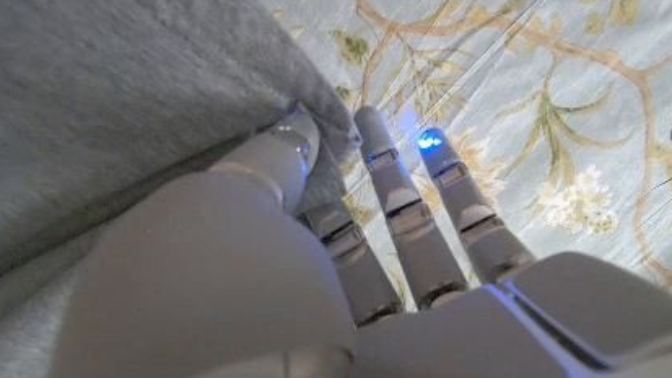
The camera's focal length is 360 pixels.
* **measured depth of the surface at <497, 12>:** 0.384 meters
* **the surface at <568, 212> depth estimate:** 0.419 meters
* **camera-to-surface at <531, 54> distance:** 0.388 meters
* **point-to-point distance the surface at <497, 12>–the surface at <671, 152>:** 0.243 meters
